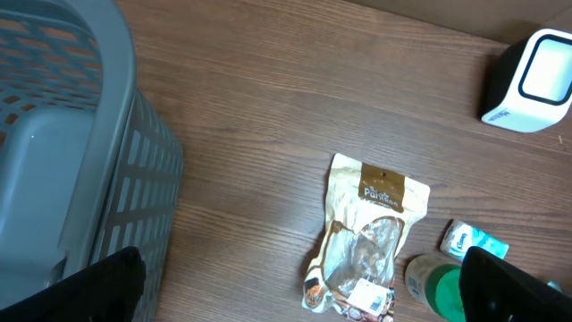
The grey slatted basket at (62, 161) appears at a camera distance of 401 mm.
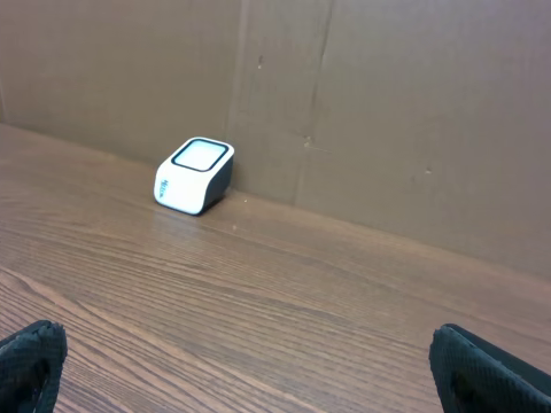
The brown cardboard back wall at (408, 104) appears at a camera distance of 554 mm.
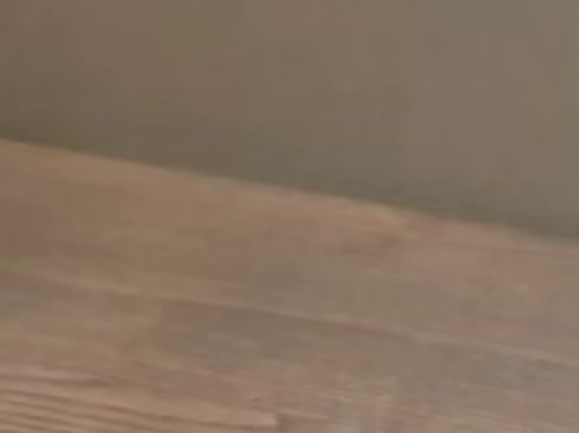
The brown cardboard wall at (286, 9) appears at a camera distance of 622 mm.
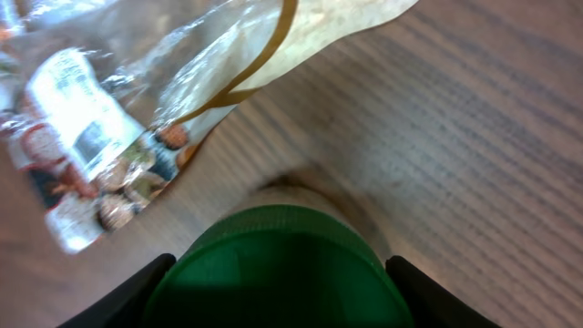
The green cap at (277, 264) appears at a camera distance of 68 mm.
